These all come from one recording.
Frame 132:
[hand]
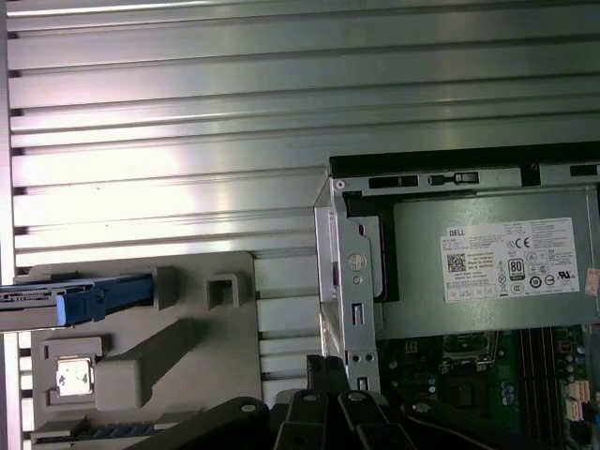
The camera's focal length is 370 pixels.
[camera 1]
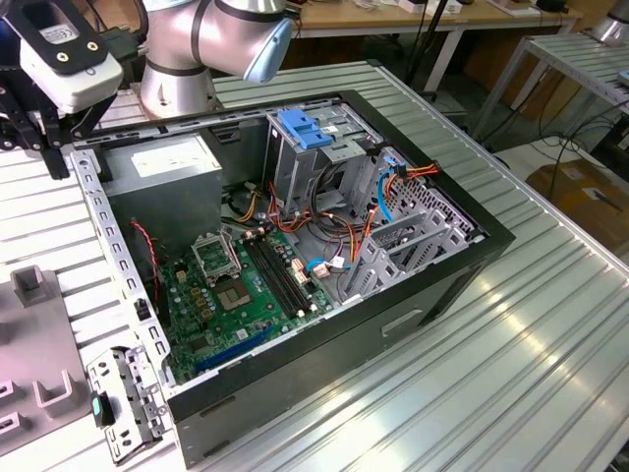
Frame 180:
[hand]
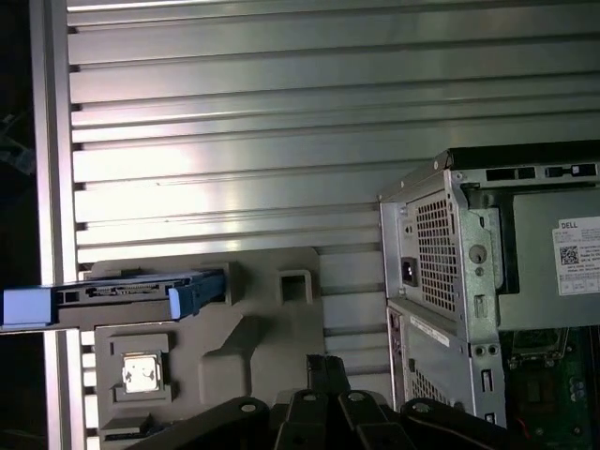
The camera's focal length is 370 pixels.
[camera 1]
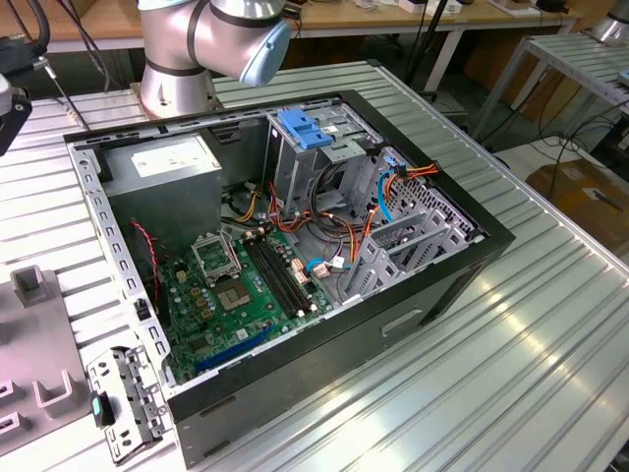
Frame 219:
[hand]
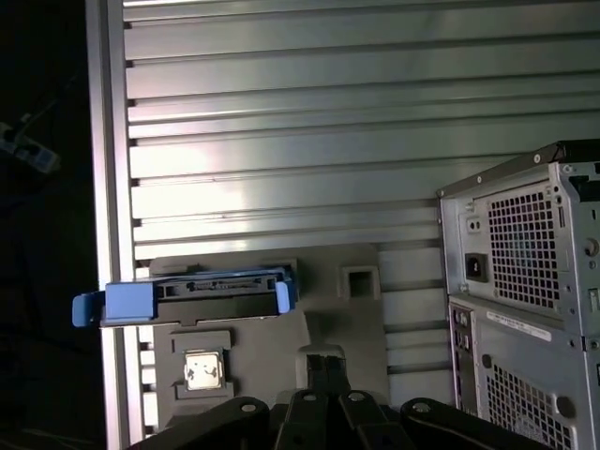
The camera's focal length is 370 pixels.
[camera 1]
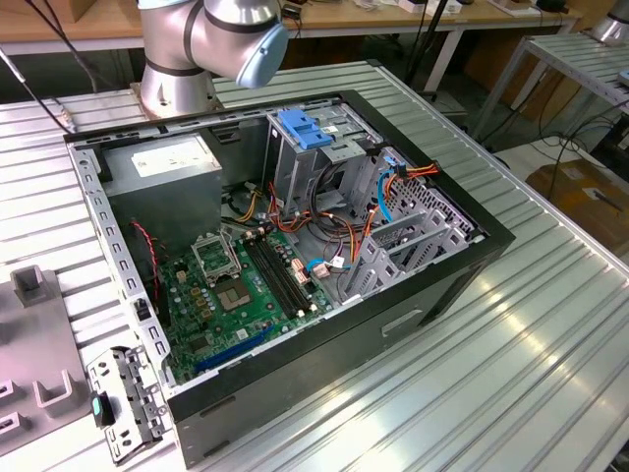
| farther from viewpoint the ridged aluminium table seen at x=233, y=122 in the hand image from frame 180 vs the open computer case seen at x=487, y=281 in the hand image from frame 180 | the ridged aluminium table |
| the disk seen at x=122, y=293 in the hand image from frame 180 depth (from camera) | 8.1 inches |
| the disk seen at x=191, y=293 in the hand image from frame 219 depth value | 8.0 inches |
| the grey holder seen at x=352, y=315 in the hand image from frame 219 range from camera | 13.9 inches |
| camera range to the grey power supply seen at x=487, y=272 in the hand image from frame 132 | 8.2 inches |
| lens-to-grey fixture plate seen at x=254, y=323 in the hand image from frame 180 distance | 13.6 inches |
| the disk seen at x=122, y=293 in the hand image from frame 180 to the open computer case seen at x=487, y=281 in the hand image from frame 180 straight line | 7.8 inches |
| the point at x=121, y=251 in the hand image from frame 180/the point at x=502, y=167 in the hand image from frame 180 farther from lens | the point at x=121, y=251 in the hand image from frame 180 |
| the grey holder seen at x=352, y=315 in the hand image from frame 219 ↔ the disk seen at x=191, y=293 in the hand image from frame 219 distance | 7.5 inches |
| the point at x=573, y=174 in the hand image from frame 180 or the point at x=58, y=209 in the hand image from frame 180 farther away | the point at x=58, y=209 in the hand image from frame 180 |
